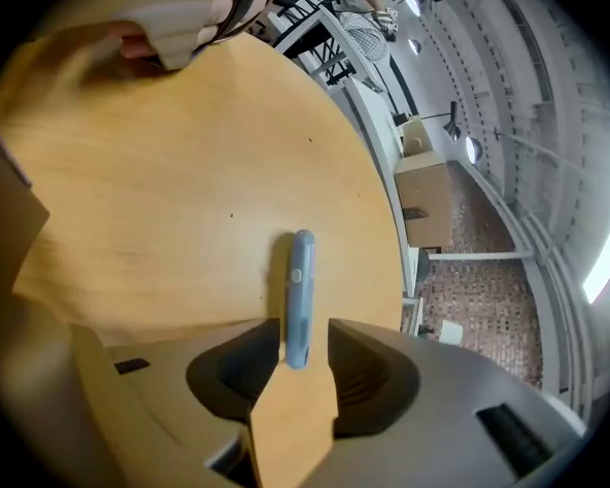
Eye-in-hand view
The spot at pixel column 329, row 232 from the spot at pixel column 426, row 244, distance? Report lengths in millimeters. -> My estimate is 426 mm.
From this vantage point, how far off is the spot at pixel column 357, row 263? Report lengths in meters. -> The depth is 0.208 m.
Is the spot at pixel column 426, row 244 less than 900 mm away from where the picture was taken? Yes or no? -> yes
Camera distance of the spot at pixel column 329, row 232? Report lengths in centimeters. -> It's roughly 16.2 cm from the lens.
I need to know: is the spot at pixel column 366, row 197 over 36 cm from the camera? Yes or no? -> no
